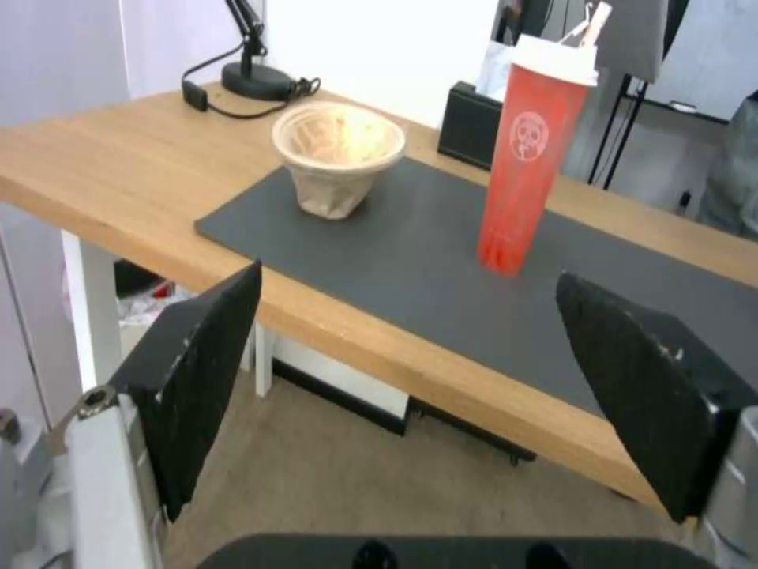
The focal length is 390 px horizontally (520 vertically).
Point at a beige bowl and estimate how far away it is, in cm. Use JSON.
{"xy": [335, 147], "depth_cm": 55.9}
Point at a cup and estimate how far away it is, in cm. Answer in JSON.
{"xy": [551, 80], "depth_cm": 36.7}
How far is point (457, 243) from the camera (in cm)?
50.9
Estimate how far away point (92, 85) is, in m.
1.00
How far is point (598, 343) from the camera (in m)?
0.11
